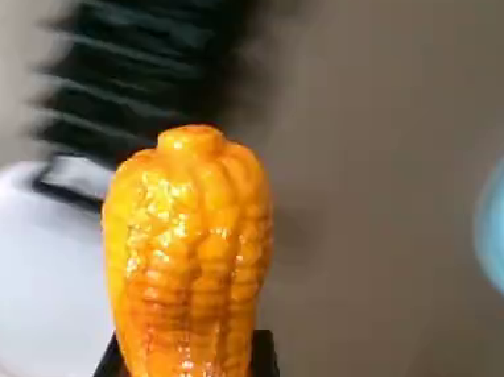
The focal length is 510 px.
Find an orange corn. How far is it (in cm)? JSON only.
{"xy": [188, 207], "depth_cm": 11.7}
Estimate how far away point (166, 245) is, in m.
0.116
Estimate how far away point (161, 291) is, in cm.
11.8
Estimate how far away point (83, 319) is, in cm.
34.8
